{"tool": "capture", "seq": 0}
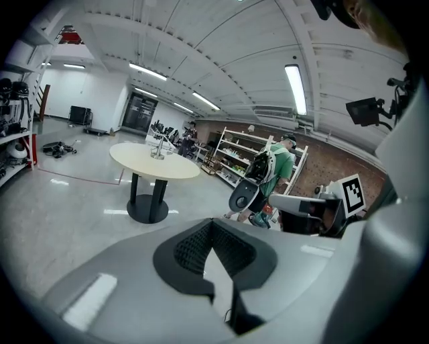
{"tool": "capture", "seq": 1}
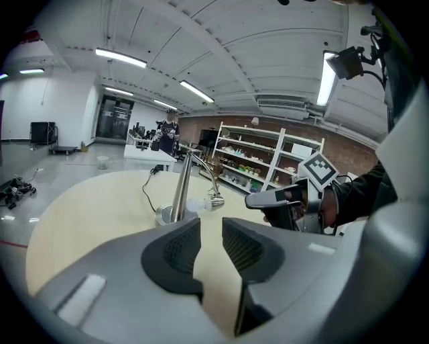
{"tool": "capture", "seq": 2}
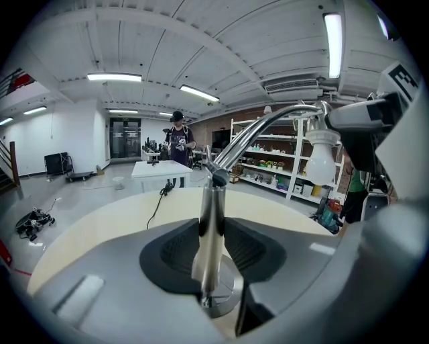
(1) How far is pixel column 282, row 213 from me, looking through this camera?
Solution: 0.39 metres.
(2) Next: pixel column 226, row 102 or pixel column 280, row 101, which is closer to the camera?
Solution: Pixel column 280, row 101.
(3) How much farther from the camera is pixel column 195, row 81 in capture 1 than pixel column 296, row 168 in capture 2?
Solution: 0.73 metres.
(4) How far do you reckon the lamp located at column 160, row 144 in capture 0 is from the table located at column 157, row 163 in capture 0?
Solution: 0.25 metres.
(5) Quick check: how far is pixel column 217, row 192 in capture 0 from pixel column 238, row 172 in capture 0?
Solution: 1.25 metres.
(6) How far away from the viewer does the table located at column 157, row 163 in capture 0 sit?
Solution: 0.87 metres.
